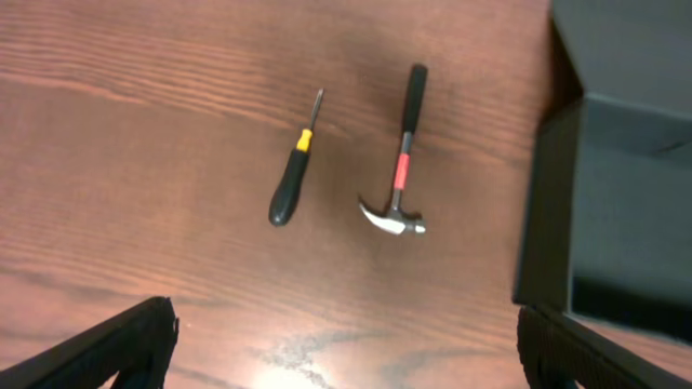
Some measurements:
With x increasing rightward in the image, would sorting the list [the hammer seen at [397, 222], the screwdriver seen at [284, 200]] by descending x leave it unchanged?
Options: yes | no

yes

Which way in the image would the hammer seen at [397, 222] need to slide to cover the screwdriver seen at [284, 200], right or left?
Options: right | left

left

